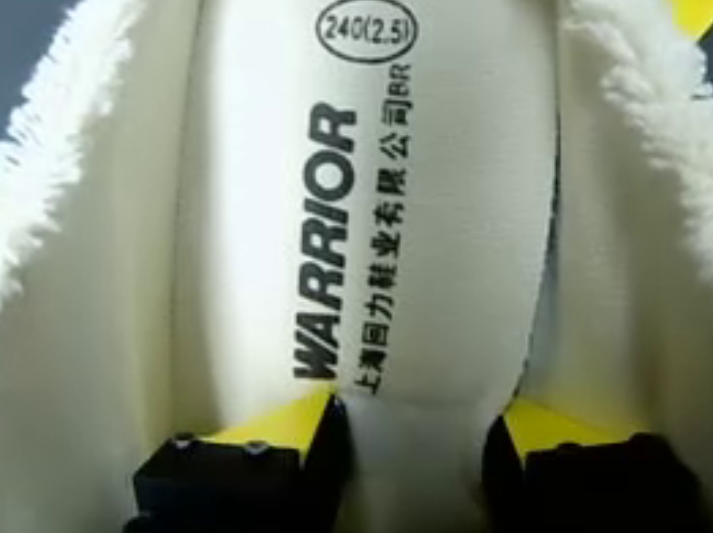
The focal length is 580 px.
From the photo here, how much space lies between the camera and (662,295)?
0.07 meters

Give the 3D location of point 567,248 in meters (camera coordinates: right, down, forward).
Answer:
(0.035, -0.002, 0.091)

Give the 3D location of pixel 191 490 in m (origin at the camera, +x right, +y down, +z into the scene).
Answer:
(-0.023, 0.031, 0.072)

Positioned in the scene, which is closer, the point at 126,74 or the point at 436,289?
the point at 126,74

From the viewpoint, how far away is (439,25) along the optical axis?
90mm

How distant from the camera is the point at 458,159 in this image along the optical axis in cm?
9.3

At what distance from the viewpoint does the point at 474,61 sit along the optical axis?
0.295ft

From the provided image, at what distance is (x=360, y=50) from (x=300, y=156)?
21 millimetres

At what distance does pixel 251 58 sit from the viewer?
0.309 ft

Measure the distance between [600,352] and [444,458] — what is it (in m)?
0.03

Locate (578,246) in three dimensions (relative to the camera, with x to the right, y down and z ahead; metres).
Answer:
(0.036, -0.003, 0.089)

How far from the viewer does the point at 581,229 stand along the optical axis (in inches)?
3.47

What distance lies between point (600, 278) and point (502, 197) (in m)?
0.02

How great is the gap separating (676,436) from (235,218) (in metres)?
0.08

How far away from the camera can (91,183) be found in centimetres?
7.0

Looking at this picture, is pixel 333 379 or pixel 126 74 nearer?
pixel 126 74

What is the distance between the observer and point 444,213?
0.10 m

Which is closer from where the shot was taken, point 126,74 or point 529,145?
point 126,74

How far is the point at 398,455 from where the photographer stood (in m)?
0.10

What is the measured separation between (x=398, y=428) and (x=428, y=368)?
12 mm
